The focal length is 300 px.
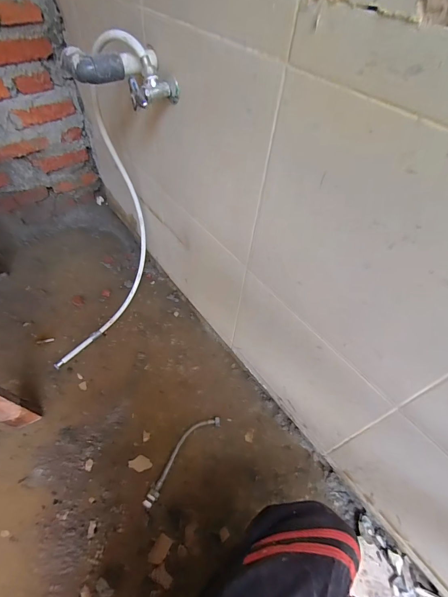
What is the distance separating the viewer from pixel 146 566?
1.967ft

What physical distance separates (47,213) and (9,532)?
966 mm

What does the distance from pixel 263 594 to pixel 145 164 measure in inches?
33.32

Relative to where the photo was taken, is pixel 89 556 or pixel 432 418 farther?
pixel 89 556

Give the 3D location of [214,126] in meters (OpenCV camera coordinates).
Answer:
(-0.016, -0.274, 0.479)

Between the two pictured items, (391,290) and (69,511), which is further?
(69,511)

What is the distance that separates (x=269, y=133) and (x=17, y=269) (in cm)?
97.6

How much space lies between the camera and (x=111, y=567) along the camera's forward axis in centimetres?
59.3

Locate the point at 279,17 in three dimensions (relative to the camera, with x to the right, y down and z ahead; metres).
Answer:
(0.058, -0.295, 0.316)

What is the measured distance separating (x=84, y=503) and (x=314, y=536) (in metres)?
0.471

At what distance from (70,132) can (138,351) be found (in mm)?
761

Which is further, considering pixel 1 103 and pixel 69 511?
pixel 1 103

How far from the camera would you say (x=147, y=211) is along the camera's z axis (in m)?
0.887

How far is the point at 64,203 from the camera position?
112.4 cm

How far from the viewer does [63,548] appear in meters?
0.597

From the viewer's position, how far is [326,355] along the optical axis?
0.521 metres

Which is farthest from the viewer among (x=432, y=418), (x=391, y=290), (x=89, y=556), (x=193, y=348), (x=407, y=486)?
(x=193, y=348)

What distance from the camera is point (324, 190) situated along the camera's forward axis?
378 mm

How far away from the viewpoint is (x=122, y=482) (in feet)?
2.203

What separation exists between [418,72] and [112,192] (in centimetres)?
100.1

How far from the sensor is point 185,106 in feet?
1.693

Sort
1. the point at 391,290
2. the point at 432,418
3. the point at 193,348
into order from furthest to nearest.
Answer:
the point at 193,348, the point at 432,418, the point at 391,290

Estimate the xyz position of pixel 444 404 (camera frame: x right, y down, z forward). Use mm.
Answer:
(267, 128, 384)
